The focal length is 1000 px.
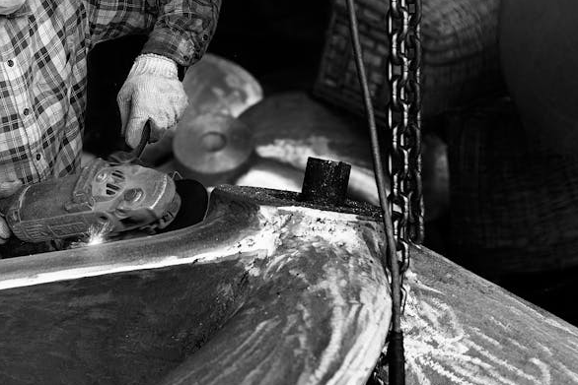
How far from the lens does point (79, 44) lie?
217cm

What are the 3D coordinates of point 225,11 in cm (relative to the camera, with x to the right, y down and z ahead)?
(-28, -80, 440)

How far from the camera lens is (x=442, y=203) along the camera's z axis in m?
4.37

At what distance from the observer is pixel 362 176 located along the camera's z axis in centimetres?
404

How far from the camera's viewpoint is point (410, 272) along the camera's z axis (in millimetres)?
1764

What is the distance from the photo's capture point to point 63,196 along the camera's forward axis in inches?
74.4

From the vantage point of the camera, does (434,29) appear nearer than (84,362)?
No

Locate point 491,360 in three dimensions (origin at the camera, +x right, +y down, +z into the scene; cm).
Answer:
(34, 28, 169)

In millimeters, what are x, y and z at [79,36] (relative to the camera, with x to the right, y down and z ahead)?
(-457, -339, 2163)

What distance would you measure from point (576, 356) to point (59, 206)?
0.97 m

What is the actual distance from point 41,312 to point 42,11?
0.73 metres

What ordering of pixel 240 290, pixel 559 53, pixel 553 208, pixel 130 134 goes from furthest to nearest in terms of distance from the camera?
pixel 553 208, pixel 559 53, pixel 130 134, pixel 240 290

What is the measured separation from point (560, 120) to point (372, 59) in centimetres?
78

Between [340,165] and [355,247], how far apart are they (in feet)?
0.56

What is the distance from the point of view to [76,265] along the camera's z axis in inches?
63.8

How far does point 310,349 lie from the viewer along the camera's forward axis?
1.38 meters

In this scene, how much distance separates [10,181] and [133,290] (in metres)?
0.60

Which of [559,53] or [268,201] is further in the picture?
[559,53]

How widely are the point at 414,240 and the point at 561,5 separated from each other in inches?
71.8

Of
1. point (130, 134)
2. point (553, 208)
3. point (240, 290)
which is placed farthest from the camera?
point (553, 208)

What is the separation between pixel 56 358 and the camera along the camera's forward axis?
68.0 inches

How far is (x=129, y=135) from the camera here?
2045 mm

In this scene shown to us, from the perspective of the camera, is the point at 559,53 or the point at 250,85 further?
the point at 250,85
